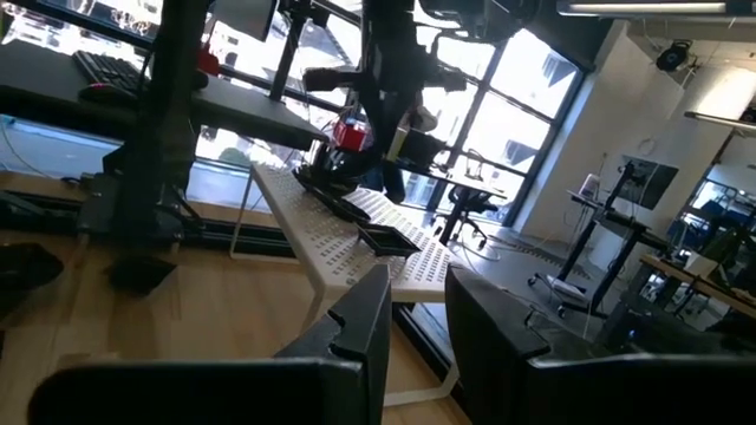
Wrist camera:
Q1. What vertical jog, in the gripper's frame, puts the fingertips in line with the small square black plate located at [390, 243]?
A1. 0.130 meters down

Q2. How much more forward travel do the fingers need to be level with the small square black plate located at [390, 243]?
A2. 0.301 meters

